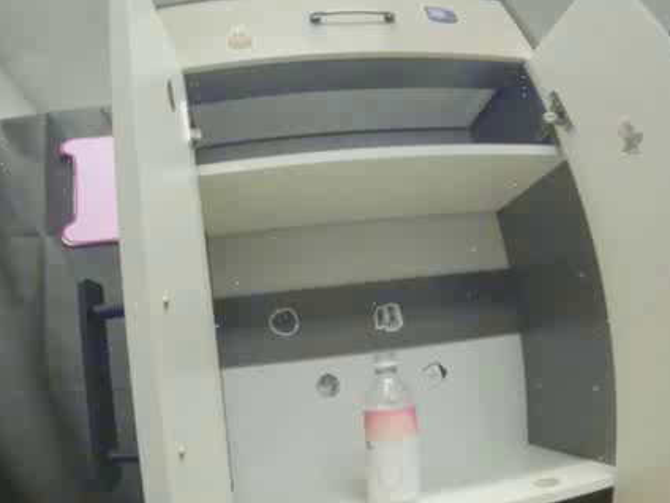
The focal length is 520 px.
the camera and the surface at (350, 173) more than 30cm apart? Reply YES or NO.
YES

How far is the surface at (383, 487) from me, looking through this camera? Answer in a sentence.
The surface at (383, 487) sits 59.5cm from the camera.

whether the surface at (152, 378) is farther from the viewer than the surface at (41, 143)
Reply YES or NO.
NO

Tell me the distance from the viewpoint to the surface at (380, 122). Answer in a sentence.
The surface at (380, 122) is at a depth of 93.9cm.

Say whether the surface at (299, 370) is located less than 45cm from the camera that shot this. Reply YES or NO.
NO

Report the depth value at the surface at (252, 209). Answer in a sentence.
The z-distance from the camera to the surface at (252, 209) is 79.7cm.

